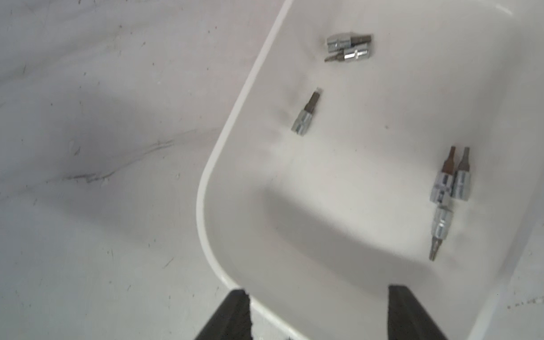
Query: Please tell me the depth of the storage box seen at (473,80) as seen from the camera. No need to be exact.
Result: 7 inches
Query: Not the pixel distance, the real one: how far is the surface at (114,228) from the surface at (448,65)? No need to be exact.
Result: 12 inches
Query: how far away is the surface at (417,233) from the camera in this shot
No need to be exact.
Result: 8 inches
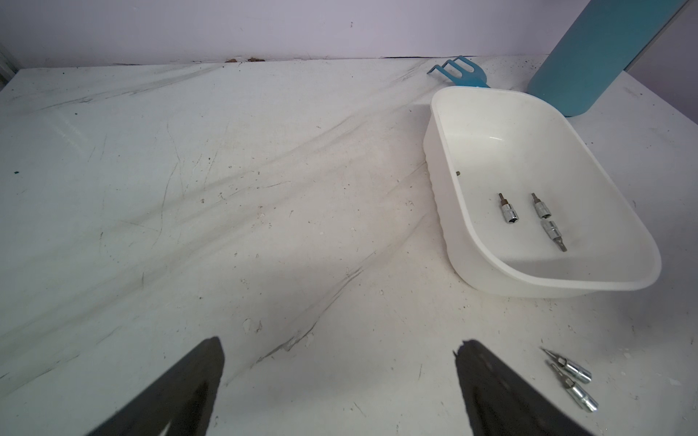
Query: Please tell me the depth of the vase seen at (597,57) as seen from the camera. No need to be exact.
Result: 13 inches
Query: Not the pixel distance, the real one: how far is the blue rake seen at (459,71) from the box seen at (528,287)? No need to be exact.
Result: 15 inches
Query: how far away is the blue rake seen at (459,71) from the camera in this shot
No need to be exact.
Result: 17 inches
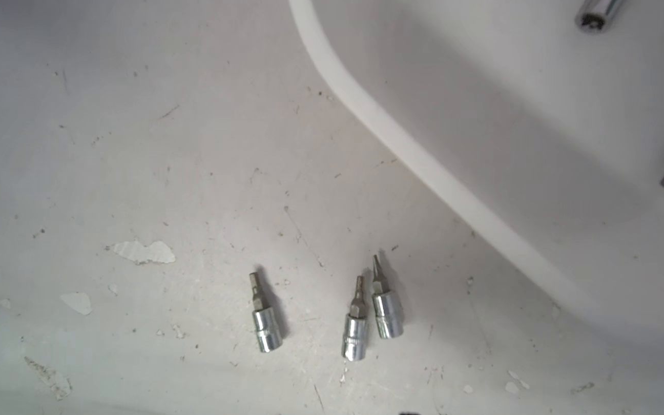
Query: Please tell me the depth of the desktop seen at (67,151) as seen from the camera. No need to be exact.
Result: 7 inches
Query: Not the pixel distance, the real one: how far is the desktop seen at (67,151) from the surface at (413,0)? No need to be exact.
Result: 7 inches
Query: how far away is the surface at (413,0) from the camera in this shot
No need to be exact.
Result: 6 inches
